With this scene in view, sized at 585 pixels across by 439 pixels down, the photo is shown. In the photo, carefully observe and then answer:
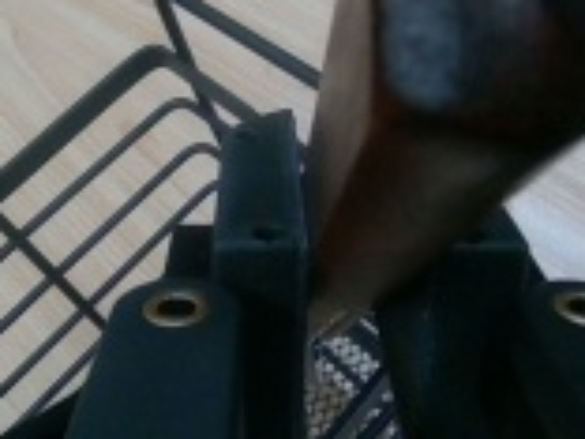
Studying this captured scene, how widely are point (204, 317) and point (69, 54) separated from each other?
30.7 centimetres

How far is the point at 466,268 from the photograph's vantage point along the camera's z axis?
3.11 inches

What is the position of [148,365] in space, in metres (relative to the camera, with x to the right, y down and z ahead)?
(-0.012, 0.011, 0.065)

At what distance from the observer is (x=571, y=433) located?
64 mm

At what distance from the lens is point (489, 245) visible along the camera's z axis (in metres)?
0.079

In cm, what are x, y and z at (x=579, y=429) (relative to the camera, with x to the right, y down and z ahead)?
(2.1, 1.6, 6.3)

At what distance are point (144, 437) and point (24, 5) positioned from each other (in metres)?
0.360

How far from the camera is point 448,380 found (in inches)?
3.27

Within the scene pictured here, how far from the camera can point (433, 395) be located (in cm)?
8.4

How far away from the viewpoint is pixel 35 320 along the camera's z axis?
0.287 m

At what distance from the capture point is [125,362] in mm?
66

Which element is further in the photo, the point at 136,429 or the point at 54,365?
the point at 54,365

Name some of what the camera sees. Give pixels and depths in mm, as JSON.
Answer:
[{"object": "wooden handle", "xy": [455, 73], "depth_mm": 48}]

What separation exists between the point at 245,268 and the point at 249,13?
0.282m

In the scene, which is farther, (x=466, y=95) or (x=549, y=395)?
(x=549, y=395)

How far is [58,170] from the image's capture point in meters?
0.323
